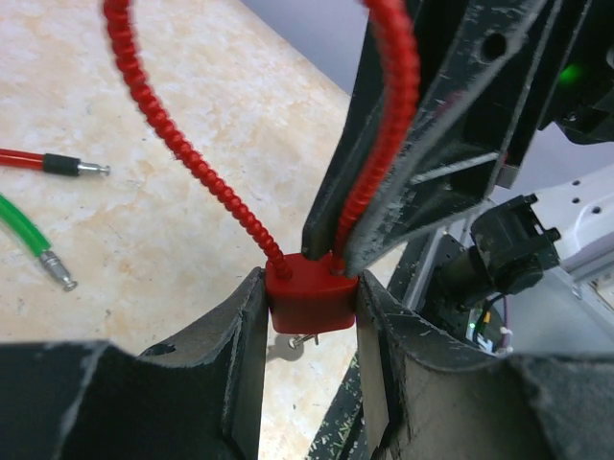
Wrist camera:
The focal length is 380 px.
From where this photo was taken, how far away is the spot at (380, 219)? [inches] 4.4 in.
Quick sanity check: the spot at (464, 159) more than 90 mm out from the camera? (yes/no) Yes.
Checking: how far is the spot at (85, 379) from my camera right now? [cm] The depth is 3.3 cm.
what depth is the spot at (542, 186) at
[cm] Looks like 66.7 cm.
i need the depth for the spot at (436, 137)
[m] Estimated at 0.111 m.
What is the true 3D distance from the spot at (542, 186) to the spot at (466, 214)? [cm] That's roughly 62.9 cm.
